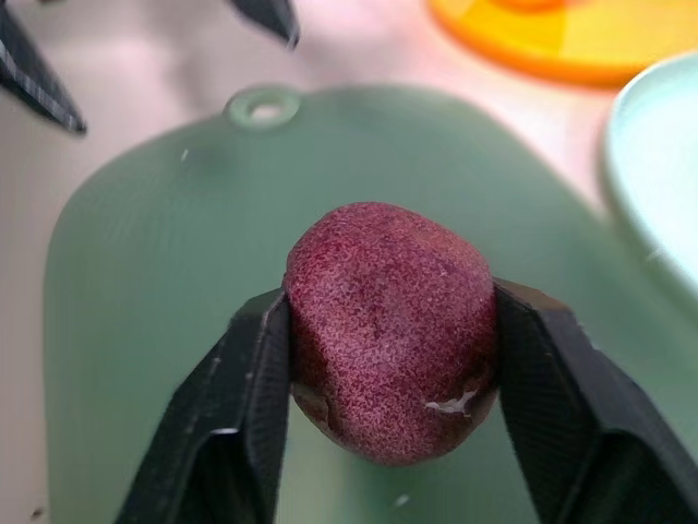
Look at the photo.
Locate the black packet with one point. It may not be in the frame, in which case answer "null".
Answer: null
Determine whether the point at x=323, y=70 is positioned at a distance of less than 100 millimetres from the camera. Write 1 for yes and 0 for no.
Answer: 0
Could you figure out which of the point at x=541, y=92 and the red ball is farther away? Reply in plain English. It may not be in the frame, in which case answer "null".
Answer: Comparing the red ball and the point at x=541, y=92, the more distant object is the point at x=541, y=92.
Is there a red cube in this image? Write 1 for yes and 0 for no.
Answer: 0
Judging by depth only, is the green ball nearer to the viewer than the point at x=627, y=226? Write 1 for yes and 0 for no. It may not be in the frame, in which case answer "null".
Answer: null
